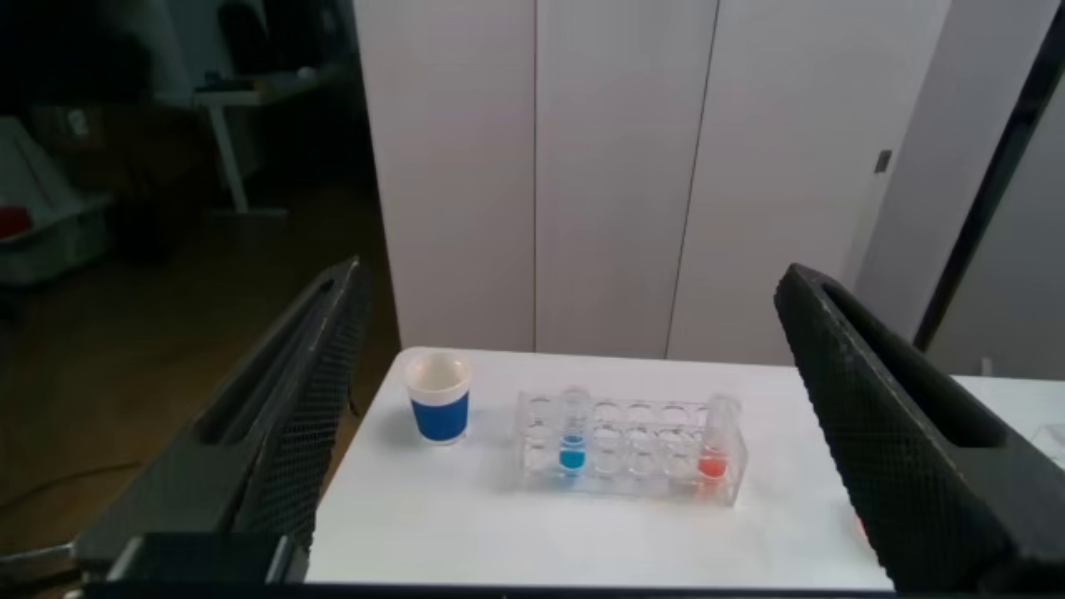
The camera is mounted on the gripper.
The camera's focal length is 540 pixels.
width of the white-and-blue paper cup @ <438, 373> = 6.5 cm
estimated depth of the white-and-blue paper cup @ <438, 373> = 63.4 cm
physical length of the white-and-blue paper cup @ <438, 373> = 10.5 cm
